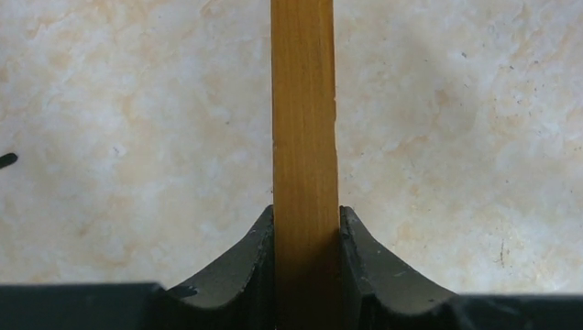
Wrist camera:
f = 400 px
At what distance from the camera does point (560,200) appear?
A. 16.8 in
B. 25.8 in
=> A
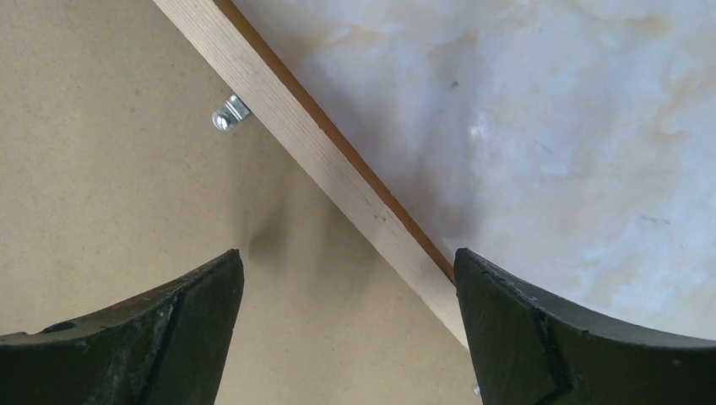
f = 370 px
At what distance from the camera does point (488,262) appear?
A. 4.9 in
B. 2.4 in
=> A
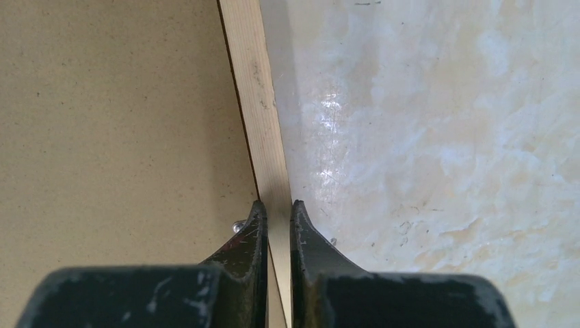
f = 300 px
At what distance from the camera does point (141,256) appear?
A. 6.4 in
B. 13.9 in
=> A
